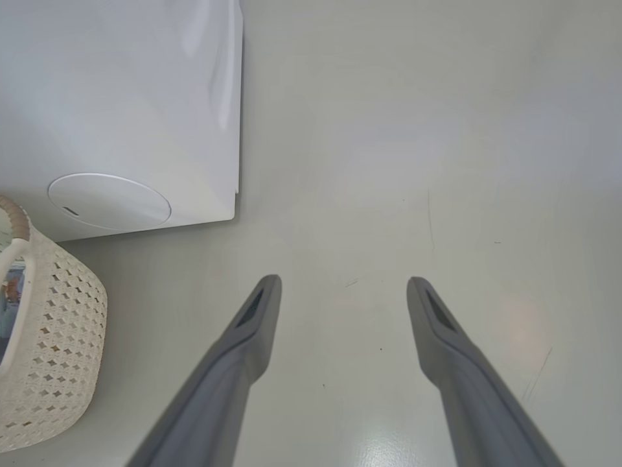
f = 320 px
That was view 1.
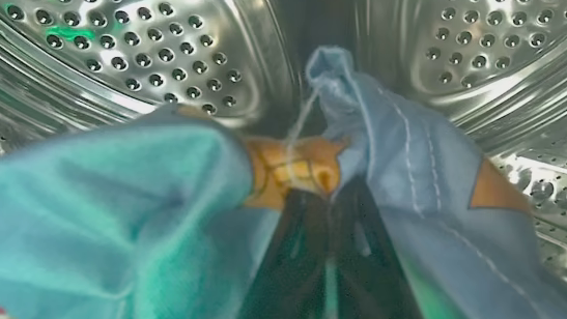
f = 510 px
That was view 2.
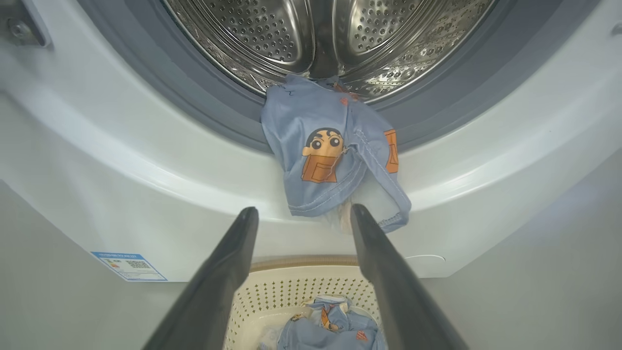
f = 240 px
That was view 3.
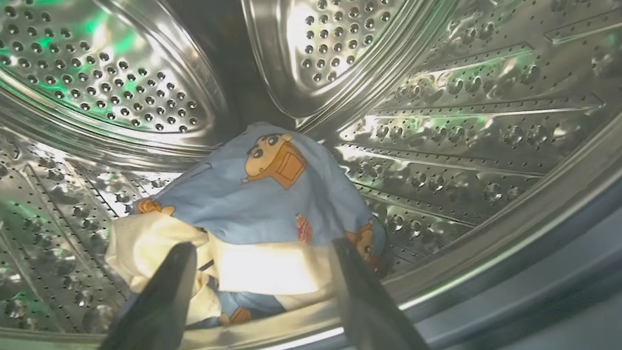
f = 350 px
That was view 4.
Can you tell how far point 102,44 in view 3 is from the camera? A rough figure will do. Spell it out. Fourteen centimetres
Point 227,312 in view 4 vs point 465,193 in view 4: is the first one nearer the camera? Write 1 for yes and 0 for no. 1
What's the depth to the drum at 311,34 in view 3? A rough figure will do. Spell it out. Forty-five centimetres
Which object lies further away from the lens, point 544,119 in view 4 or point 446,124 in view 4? Point 446,124 in view 4
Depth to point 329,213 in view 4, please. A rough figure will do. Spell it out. Twenty-three centimetres
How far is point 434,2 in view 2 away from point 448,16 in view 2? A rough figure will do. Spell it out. One centimetre
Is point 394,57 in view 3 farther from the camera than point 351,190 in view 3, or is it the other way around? Point 394,57 in view 3
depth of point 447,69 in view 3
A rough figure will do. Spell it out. Twenty-two centimetres
